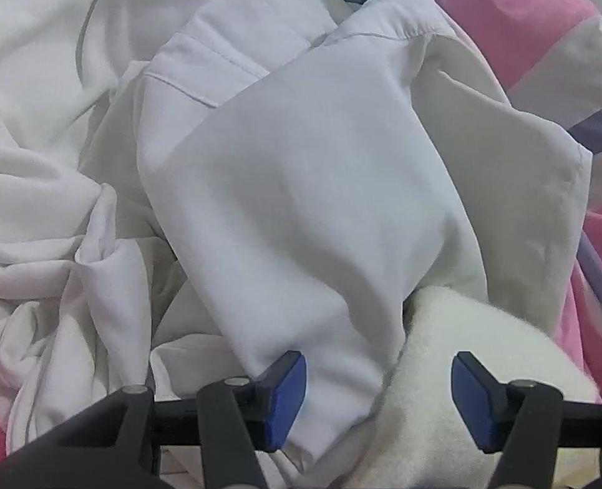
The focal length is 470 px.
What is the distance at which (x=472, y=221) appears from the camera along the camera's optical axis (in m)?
0.225

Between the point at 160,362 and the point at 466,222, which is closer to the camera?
the point at 160,362

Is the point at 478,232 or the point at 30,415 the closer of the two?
the point at 30,415

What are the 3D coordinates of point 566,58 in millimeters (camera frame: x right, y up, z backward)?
(205, 152, -309)

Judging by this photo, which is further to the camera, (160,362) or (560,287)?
(560,287)

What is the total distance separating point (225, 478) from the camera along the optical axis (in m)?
0.068

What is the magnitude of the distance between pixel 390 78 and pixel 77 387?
0.173m

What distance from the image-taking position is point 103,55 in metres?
0.216

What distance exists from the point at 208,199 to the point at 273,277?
3.5 centimetres

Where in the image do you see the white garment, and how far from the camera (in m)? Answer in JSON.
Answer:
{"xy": [275, 151], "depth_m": 0.170}

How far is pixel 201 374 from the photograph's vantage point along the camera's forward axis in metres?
0.157

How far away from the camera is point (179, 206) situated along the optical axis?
160 mm

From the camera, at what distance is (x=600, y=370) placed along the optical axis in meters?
0.298

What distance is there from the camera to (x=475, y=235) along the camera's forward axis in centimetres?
22.7

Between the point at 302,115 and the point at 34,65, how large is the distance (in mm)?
143

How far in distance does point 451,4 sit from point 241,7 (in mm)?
234

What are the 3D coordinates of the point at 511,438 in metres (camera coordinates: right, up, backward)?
(0.037, -0.035, -0.073)

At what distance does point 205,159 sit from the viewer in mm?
165
